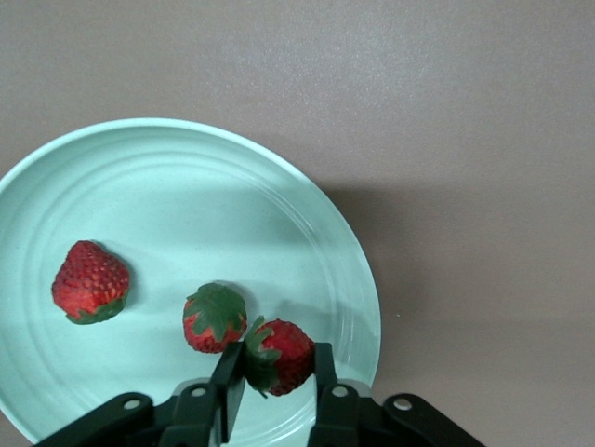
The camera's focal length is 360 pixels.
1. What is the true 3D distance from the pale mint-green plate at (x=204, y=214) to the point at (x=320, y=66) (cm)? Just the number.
8.8
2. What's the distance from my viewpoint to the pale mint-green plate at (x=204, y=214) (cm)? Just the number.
17.8
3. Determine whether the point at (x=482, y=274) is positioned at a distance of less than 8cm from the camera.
no
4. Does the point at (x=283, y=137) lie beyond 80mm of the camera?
yes
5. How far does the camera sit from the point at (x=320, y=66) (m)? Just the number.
0.164
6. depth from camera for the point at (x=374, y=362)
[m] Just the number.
0.169
